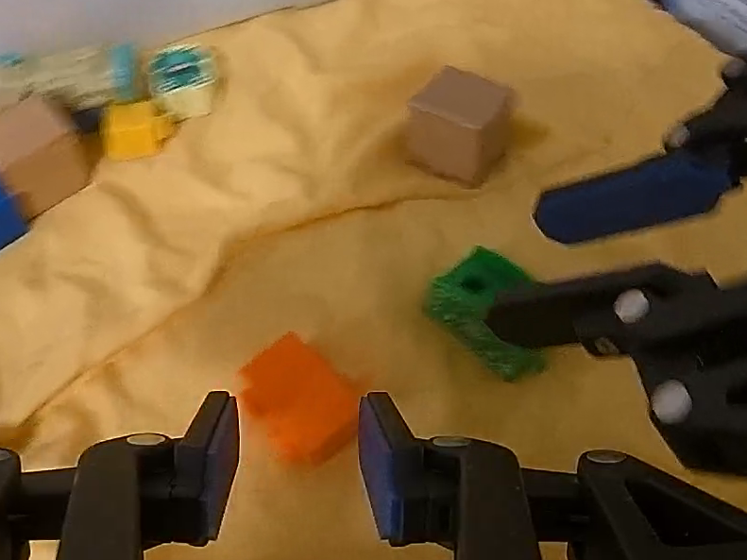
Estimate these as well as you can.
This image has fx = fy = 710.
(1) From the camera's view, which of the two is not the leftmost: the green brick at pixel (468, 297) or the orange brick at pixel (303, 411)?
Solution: The green brick.
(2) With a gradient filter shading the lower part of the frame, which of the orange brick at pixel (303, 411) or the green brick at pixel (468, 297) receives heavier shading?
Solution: The orange brick.
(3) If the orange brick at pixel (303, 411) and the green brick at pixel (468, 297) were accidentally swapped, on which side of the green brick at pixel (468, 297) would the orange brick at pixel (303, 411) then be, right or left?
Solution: Right.
